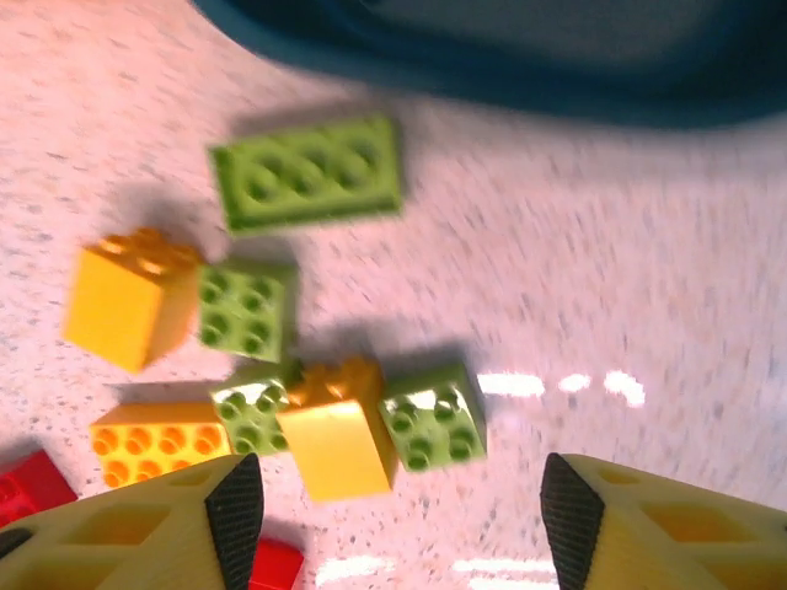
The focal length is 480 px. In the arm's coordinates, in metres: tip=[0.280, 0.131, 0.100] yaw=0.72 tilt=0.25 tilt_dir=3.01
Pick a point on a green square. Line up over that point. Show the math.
Green square: pixel (431, 417)
Where the gripper would land: (440, 326)
Offset right in the picture: about -0.001 m
Offset up in the picture: about -0.028 m
Picture right, in the arm's axes = (cos(yaw), sin(yaw)) = (cos(0.72), sin(0.72)) = (0.752, 0.659)
Picture up, in the arm's axes = (-sin(yaw), cos(yaw)) = (-0.659, 0.752)
Move = offset right * picture right + offset up * picture up = -0.001 * (0.752, 0.659) + (-0.028) * (-0.659, 0.752) = (0.018, -0.022) m
Goal = tip + move = (0.280, 0.131) + (0.018, -0.022) = (0.298, 0.109) m
Length of the move = sqrt(0.018^2 + (-0.022)^2) = 0.028 m
Already lined up (within 0.02 m)? 0.028 >= 0.02, so no
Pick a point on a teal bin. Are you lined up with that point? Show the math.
Teal bin: pixel (517, 63)
Where the gripper would land: (440, 326)
Offset right in the picture: about 0.023 m
Offset up in the picture: about 0.089 m
Picture right, in the arm's axes = (cos(yaw), sin(yaw)) = (cos(0.72), sin(0.72)) = (0.752, 0.659)
Picture up, in the arm's axes = (-sin(yaw), cos(yaw)) = (-0.659, 0.752)
Move = offset right * picture right + offset up * picture up = 0.023 * (0.752, 0.659) + 0.089 * (-0.659, 0.752) = (-0.041, 0.082) m
Goal = tip + move = (0.280, 0.131) + (-0.041, 0.082) = (0.239, 0.213) m
Length of the move = sqrt((-0.041)^2 + 0.082^2) = 0.092 m
Lined up (within 0.02 m)? 0.092 >= 0.02, so no
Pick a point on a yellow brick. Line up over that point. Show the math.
Yellow brick: pixel (335, 433)
Where the gripper would land: (440, 326)
Offset right in the picture: about -0.033 m
Offset up in the picture: about -0.031 m
Picture right, in the arm's axes = (cos(yaw), sin(yaw)) = (cos(0.72), sin(0.72)) = (0.752, 0.659)
Picture up, in the arm's axes = (-sin(yaw), cos(yaw)) = (-0.659, 0.752)
Move = offset right * picture right + offset up * picture up = -0.033 * (0.752, 0.659) + (-0.031) * (-0.659, 0.752) = (-0.004, -0.045) m
Goal = tip + move = (0.280, 0.131) + (-0.004, -0.045) = (0.276, 0.086) m
Length of the move = sqrt((-0.004)^2 + (-0.045)^2) = 0.045 m
Already lined up (within 0.02 m)? 0.045 >= 0.02, so no
